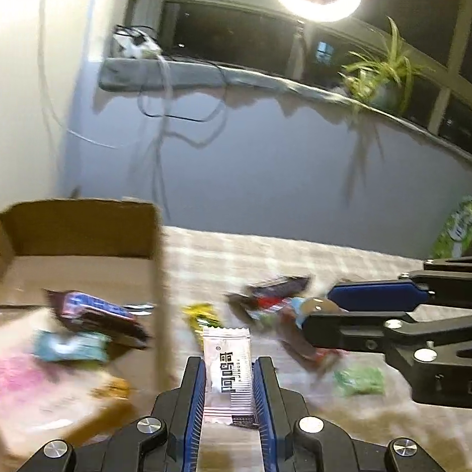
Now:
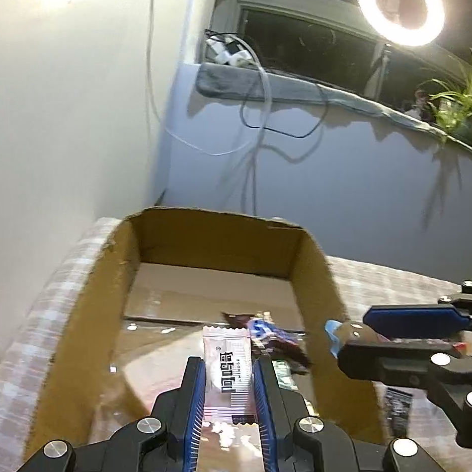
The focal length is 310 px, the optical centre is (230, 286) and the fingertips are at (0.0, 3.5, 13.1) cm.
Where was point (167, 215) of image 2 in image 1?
[33, 208]
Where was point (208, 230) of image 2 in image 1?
[72, 218]
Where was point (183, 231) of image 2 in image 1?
[46, 221]
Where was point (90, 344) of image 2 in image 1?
out of view
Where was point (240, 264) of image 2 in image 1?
[103, 248]
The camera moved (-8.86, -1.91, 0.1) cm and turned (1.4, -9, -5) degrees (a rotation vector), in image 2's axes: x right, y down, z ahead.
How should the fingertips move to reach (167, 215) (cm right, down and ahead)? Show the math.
Same point in image 1: (33, 208)
Lens distortion: too large to triangulate
Depth: about 28.0 cm
Right of the camera: about -5.9 cm
Down from the camera: about -6.6 cm
Offset = (right, down, depth) - fingertips = (-5.9, -6.6, 28.0) - (0.0, 3.5, 13.1) = (-5.9, -10.1, 14.9) cm
Would closing now pinch that exact spot? no
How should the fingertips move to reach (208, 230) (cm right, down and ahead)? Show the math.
Same point in image 1: (72, 218)
Lens distortion: too large to triangulate
Depth: about 29.2 cm
Right of the camera = (x - centre x) * depth / focal length = (208 - 230) * 29.2 / 310 = -2.1 cm
Down from the camera = (y - centre y) * depth / focal length = (230 - 286) * 29.2 / 310 = -5.3 cm
Offset = (right, down, depth) - fingertips = (-2.1, -5.3, 29.2) - (0.0, 3.5, 13.1) = (-2.1, -8.8, 16.1) cm
Would closing now pinch that exact spot? no
